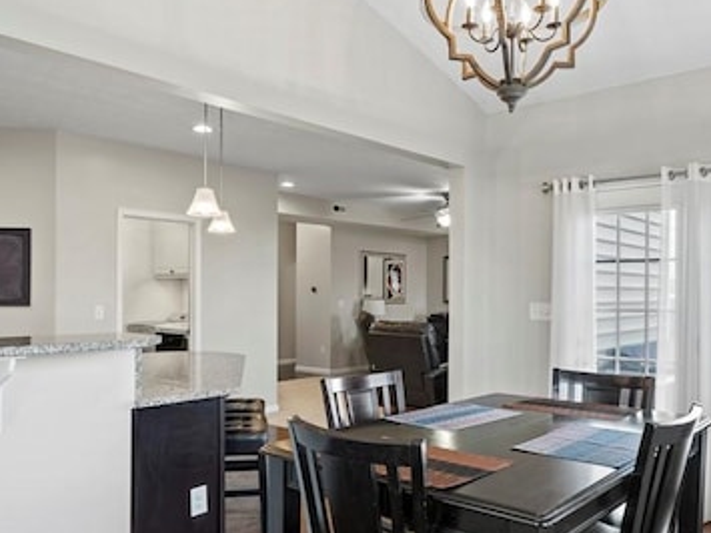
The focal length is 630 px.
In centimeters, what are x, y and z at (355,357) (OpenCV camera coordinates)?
(1, 150, 1028)

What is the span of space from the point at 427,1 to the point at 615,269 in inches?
103

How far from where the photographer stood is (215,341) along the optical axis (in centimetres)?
625

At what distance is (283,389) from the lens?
814 centimetres

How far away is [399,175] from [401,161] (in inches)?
29.4

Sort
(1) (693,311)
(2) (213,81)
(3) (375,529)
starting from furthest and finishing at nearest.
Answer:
(1) (693,311) → (2) (213,81) → (3) (375,529)

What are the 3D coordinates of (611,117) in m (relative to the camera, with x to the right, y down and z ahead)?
(1.67, -0.96, 4.12)

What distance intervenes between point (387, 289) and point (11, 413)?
28.3 ft

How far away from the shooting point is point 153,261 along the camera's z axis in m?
8.80

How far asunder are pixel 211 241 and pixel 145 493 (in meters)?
3.83

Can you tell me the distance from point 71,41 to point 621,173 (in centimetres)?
320

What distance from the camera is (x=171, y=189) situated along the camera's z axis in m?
6.00

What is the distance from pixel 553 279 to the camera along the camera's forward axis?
419cm

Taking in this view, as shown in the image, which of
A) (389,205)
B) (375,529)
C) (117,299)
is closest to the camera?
(375,529)

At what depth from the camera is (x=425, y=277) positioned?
38.6 ft

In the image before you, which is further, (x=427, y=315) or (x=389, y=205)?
(x=427, y=315)

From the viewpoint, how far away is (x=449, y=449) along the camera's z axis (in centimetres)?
193

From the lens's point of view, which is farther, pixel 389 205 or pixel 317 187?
pixel 389 205

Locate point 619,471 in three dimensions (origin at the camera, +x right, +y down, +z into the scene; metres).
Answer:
(0.72, 0.56, 1.66)

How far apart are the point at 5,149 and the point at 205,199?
6.85 feet

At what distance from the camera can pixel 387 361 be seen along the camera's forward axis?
7.23 meters

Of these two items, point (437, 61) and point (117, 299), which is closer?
point (437, 61)

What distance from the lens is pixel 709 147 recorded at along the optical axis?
370cm
